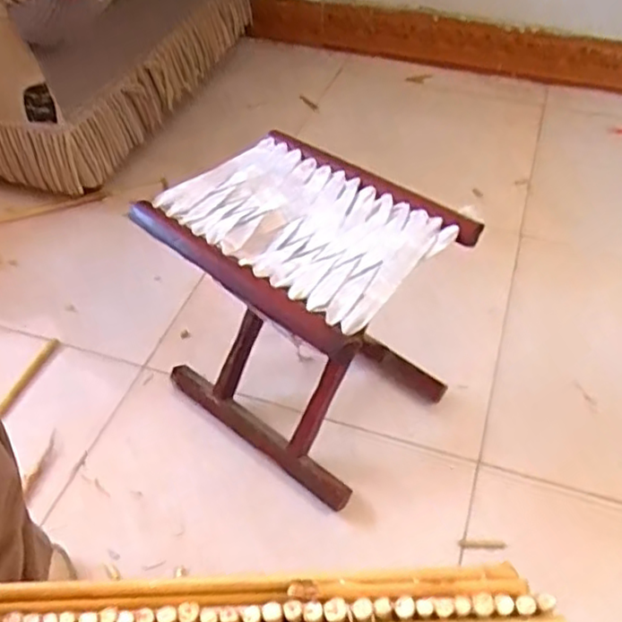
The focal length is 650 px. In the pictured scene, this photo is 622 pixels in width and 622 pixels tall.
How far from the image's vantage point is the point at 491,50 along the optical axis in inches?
53.73

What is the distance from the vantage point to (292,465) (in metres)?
0.82

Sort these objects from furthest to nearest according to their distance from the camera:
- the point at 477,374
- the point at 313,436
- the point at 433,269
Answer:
the point at 433,269, the point at 477,374, the point at 313,436

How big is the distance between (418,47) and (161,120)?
1.856 ft

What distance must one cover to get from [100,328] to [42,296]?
4.50 inches

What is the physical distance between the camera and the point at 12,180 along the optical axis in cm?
129.6

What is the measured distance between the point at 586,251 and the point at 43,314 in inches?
35.74

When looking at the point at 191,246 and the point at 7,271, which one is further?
the point at 7,271

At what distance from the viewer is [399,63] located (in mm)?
1423

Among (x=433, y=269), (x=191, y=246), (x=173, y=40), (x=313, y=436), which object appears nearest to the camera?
(x=191, y=246)

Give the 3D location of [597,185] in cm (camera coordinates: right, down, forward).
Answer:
(53.2, -23.4, 121.6)

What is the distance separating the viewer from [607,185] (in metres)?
1.22

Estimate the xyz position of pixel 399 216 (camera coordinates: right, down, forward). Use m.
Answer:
(0.096, -0.103, 0.710)

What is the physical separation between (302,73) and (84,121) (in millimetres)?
493

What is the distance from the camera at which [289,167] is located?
77.2 centimetres

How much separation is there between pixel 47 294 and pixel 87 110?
312 millimetres

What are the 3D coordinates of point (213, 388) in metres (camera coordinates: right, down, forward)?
(-0.131, 0.105, 0.884)

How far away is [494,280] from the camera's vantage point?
1049mm

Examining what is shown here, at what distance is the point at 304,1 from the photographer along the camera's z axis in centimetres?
133.0

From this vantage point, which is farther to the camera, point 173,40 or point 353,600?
point 173,40

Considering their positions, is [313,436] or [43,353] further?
[43,353]

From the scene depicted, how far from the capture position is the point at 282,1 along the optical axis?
132.2 cm

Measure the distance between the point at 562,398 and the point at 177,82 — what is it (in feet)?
2.95
